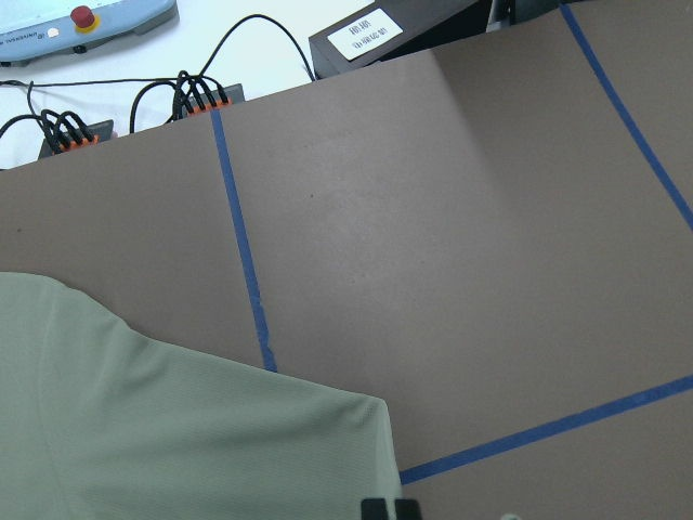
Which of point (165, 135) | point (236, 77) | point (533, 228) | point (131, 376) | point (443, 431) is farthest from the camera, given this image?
point (236, 77)

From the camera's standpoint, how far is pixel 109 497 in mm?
398

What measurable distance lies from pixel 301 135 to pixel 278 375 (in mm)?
245

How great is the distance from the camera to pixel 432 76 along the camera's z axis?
0.537 metres

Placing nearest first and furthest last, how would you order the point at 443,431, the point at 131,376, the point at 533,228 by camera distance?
the point at 443,431, the point at 131,376, the point at 533,228

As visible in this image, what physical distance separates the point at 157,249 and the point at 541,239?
1.182 feet

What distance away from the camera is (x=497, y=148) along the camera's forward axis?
0.497 metres

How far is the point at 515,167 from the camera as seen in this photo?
488mm

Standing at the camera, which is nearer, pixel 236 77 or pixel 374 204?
pixel 374 204

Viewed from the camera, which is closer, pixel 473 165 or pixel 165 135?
pixel 473 165

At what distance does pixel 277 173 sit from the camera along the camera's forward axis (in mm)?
503

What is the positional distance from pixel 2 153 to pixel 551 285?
702mm

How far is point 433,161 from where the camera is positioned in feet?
1.630

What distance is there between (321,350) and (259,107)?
0.272m

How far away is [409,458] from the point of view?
0.394m

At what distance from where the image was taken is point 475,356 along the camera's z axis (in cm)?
42.1

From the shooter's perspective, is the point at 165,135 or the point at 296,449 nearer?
the point at 296,449

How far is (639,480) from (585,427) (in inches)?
2.02

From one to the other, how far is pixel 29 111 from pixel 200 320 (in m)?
0.473

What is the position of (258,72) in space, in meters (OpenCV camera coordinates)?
(-0.123, -0.257, 0.690)

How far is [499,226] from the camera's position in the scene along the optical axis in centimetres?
46.5

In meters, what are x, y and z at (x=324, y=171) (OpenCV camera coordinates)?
(-0.024, -0.087, 0.501)

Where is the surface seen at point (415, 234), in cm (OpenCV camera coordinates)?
(6.3, -2.2, 46.8)
